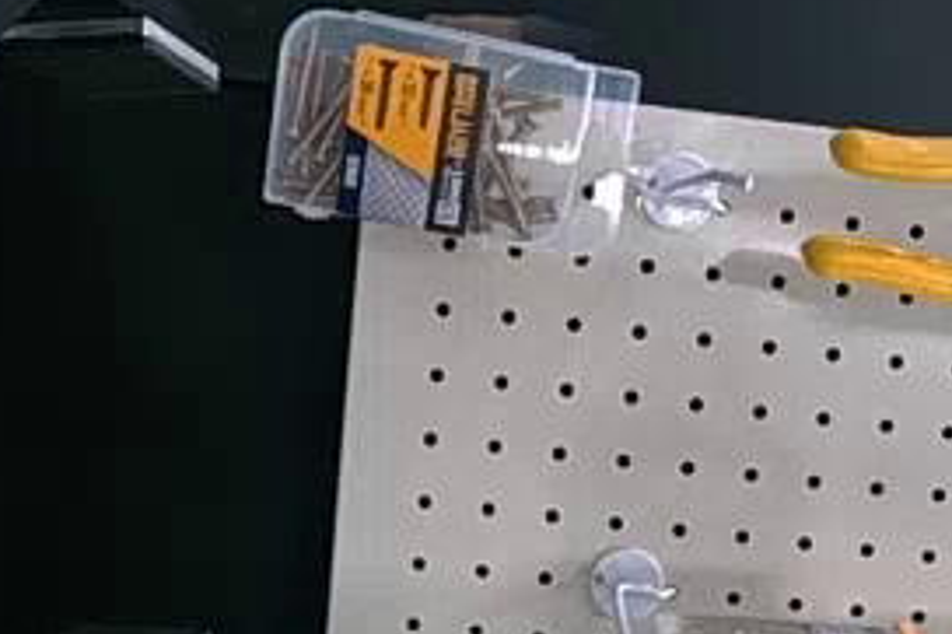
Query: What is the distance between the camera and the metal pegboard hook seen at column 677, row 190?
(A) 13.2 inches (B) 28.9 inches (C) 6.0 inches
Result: A
